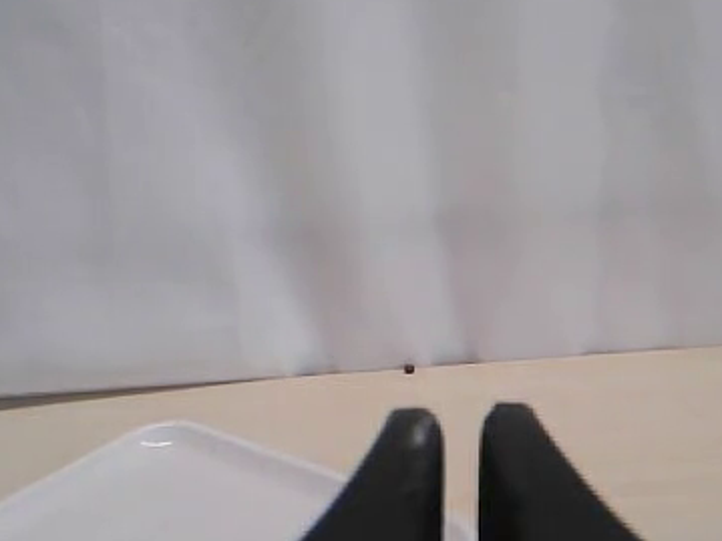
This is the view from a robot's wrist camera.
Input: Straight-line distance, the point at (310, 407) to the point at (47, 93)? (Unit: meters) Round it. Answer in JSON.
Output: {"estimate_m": 0.26}
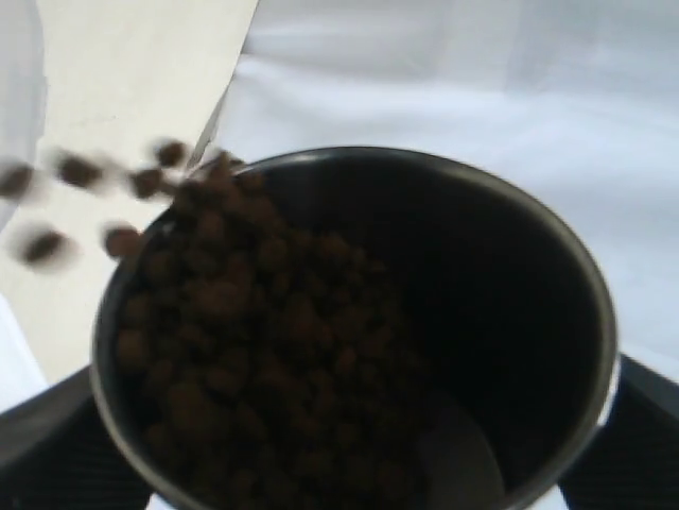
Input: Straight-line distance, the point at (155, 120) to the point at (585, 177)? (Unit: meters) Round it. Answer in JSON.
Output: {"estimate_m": 0.41}
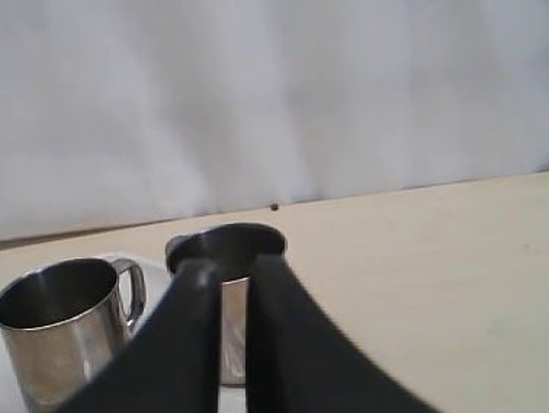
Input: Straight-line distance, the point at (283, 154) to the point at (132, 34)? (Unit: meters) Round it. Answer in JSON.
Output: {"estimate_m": 0.19}
